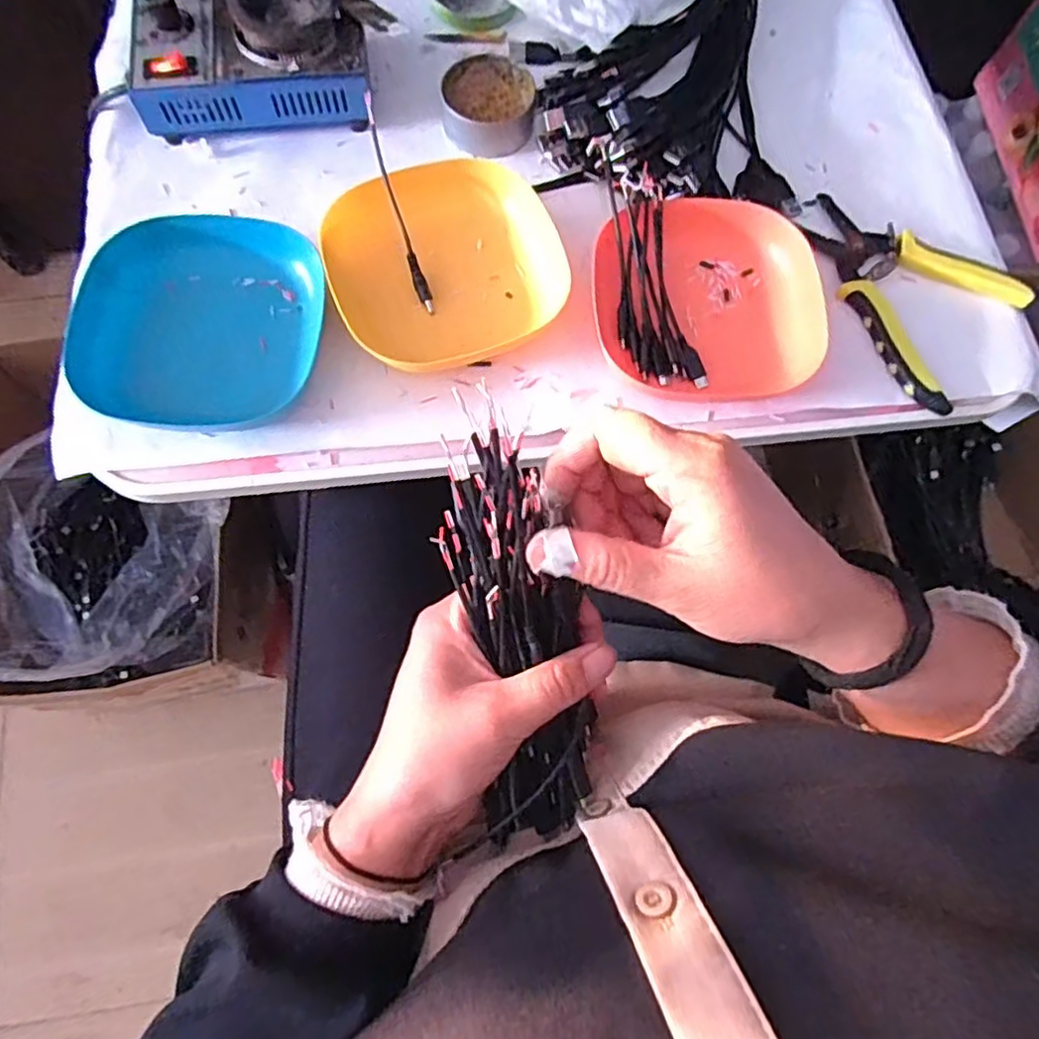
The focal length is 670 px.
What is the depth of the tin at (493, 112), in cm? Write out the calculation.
Edges: (488, 53), (488, 158)
Real size parallel to the image plane ≈ 7.3 cm
Size in pixels = 158 − 53 = 105 px
Distance = focal length × real size ÷ size in pixels = 670 × 7.3 ÷ 105 = 46.6 cm
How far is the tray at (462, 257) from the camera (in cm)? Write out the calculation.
Edges: (322, 261), (569, 261)
Real size parallel to the image plane ≈ 15.5 cm
Size in pixels = 569 − 322 = 247 px
Distance = focal length × real size ÷ size in pixels = 670 × 15.5 ÷ 247 = 42.0 cm
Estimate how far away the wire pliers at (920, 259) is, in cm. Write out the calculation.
Edges: (788, 205), (1035, 300)
Real size parallel to the image plane ≈ 17.4 cm
Size in pixels = √((1035 − 788)² + (300 − 205)²) = 265 px
Distance = focal length × real size ÷ size in pixels = 670 × 17.4 ÷ 265 = 44.0 cm
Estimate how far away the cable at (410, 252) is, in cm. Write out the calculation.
Edges: (364, 98), (430, 314)
Real size parallel to the image plane ≈ 14.3 cm
Size in pixels = √((430 − 364)² + (314 − 98)²) = 226 px
Distance = focal length × real size ÷ size in pixels = 670 × 14.3 ÷ 226 = 42.4 cm
